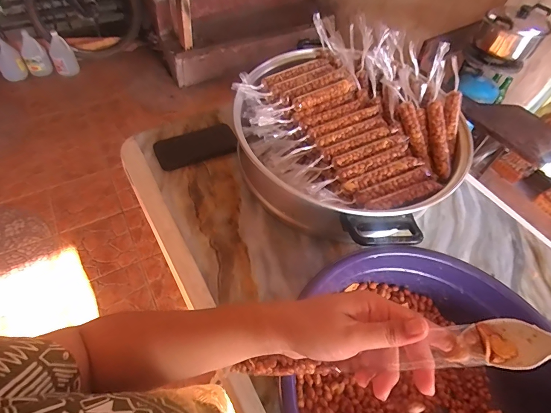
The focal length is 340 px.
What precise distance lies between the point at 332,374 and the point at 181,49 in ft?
6.72

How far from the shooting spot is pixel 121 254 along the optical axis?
4.674 ft

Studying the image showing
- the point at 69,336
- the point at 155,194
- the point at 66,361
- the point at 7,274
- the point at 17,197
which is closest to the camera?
the point at 66,361

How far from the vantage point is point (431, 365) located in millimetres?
274

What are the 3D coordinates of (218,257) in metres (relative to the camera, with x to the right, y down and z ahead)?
(-0.092, 0.082, 0.532)

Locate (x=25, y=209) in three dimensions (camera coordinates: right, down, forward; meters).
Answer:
(-1.145, 0.015, 1.438)

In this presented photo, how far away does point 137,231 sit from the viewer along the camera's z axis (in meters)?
1.46

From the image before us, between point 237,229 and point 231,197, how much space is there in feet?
0.23

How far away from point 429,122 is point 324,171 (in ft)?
0.66

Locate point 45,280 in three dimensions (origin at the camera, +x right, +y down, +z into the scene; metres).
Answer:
(-0.970, 0.311, 1.333)

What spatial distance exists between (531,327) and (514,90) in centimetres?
167.4

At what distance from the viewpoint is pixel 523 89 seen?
1.53 metres

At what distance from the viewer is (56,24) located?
2045 millimetres

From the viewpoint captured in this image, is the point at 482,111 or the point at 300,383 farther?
the point at 482,111

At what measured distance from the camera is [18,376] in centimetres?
22.9

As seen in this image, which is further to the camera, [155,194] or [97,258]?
[97,258]

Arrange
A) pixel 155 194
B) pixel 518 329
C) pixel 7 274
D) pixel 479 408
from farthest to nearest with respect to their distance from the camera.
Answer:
pixel 7 274 → pixel 155 194 → pixel 479 408 → pixel 518 329

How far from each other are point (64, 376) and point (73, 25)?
259.4 centimetres

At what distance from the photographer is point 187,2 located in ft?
5.98

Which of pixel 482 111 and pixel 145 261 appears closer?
pixel 482 111

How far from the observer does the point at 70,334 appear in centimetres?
32.7

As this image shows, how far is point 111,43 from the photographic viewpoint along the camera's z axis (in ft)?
7.08

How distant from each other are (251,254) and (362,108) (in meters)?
0.34
